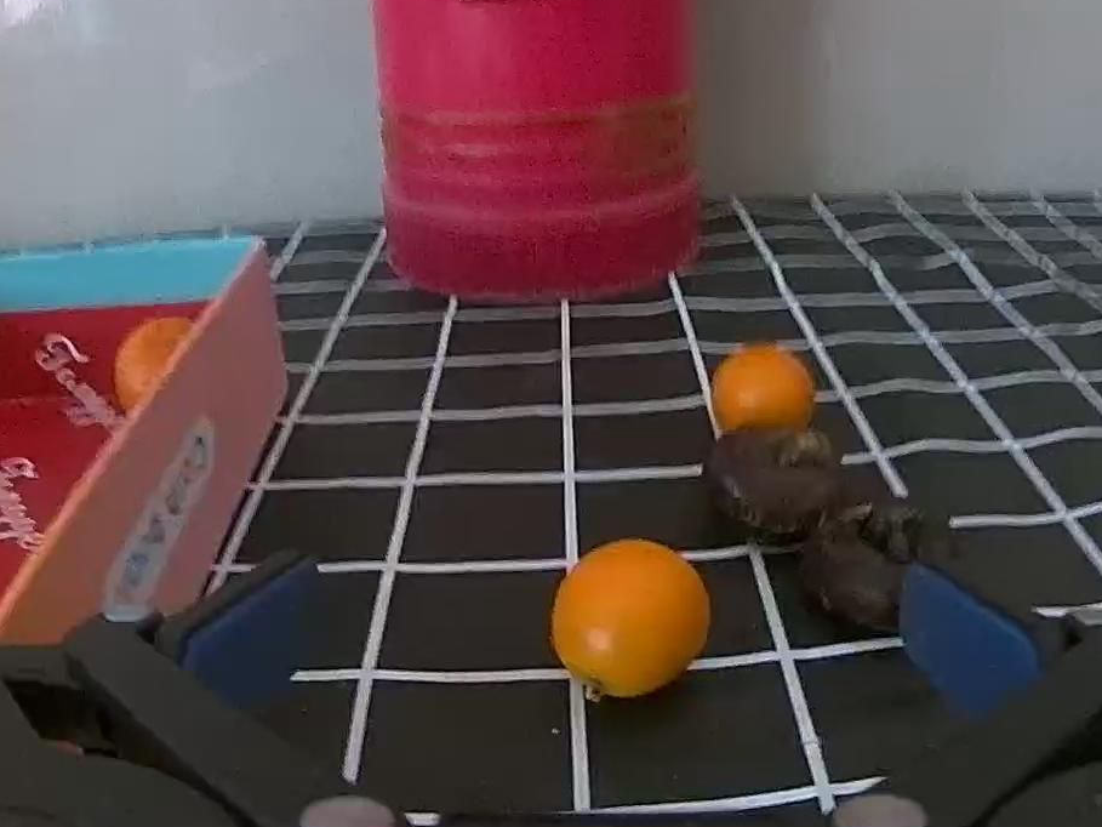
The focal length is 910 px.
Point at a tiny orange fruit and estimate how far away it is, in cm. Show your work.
Position in the image: (628, 612)
Opposite edges: (571, 673), (687, 563)
Size in the image = √((687 − 571)² + (673 − 563)²) = 160 px
Actual size ≈ 3.3 cm
Distance from the camera = focal length × actual size ÷ size in the image = 910 × 3.3 ÷ 160 = 18.8 cm
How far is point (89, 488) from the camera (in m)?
0.154
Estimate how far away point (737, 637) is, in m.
0.202
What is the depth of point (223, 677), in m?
0.099
